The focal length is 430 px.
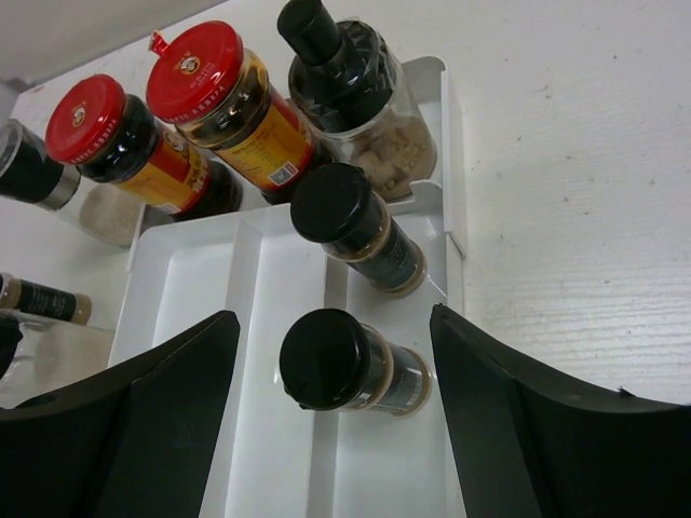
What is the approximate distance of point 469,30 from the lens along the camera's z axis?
0.336 meters

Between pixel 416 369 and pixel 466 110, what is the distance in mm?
194

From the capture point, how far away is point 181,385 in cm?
10.0

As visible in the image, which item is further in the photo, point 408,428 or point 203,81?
point 408,428

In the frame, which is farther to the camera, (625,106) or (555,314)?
(625,106)

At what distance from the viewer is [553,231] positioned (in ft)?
0.843

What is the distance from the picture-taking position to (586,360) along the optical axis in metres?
0.227

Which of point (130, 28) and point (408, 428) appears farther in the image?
point (130, 28)

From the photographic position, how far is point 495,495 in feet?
0.288

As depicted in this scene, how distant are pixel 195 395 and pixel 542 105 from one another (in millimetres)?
286

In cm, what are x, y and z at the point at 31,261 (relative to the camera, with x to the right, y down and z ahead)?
(-37.2, -0.1, 49.5)

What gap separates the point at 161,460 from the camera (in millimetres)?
89

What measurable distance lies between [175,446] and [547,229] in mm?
238

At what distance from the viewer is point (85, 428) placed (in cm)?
6.4

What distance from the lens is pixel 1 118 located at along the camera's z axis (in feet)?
2.371

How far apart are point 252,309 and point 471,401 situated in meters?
0.247

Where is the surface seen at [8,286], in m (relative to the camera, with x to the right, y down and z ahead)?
(-0.288, 0.020, 0.356)

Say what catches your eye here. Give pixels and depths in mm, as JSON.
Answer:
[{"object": "black-capped spice bottle", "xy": [346, 368], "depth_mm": 164}, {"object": "black-topped jar", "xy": [351, 91], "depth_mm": 216}]
